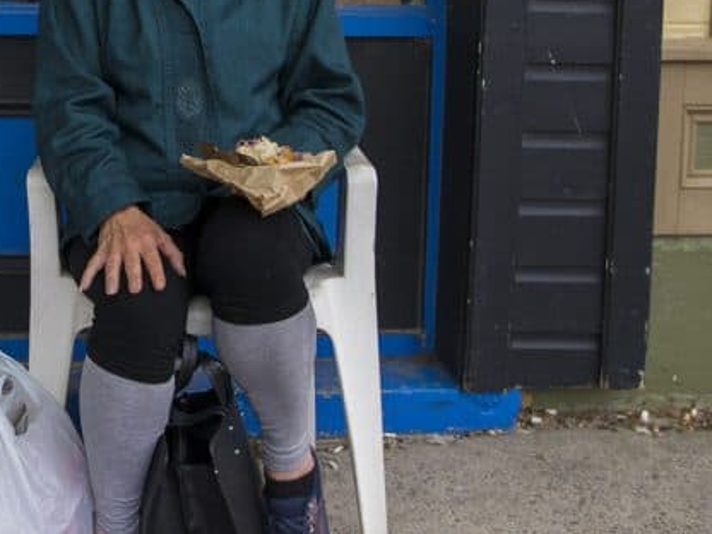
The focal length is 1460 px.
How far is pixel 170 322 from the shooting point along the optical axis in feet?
8.45

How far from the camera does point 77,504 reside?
260 cm

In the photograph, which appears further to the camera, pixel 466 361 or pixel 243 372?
pixel 466 361

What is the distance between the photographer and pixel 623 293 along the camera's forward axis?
3.56m

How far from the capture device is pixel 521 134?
341 cm

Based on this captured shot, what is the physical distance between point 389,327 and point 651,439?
0.67m

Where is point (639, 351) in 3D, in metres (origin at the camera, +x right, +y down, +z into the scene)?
(0.67, 0.20, 3.61)

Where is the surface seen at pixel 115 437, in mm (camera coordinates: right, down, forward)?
(-426, 303, 2579)

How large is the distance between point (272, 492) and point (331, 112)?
732mm

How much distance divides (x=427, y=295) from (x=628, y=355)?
0.50m

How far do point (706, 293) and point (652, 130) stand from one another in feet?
1.58

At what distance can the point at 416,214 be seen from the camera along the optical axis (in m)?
3.67

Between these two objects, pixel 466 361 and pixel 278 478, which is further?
pixel 466 361

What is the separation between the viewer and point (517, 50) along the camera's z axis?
3370 millimetres

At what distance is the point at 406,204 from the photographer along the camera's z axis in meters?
3.67

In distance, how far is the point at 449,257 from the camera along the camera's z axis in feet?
11.8

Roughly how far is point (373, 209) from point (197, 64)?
0.44 meters

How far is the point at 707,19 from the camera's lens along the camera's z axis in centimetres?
363

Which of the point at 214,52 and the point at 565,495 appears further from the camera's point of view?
the point at 565,495

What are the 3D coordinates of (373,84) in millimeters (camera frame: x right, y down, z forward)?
(44, -447, 3587)

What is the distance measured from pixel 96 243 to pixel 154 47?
40cm
